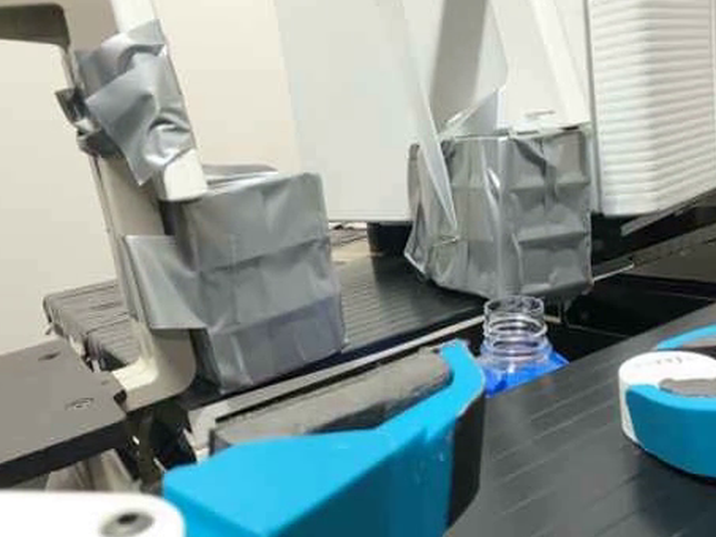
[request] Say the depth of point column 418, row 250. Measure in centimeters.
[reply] Its depth is about 56.8 cm.
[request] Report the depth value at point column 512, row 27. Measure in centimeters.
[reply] The depth is 48.5 cm.
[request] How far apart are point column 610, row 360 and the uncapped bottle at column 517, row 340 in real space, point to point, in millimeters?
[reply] It's about 50 mm.
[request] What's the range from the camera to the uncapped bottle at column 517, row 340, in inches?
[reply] 14.7 in from the camera.
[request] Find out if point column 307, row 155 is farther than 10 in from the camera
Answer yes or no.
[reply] Yes.
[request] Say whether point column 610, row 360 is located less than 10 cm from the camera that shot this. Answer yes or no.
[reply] No.
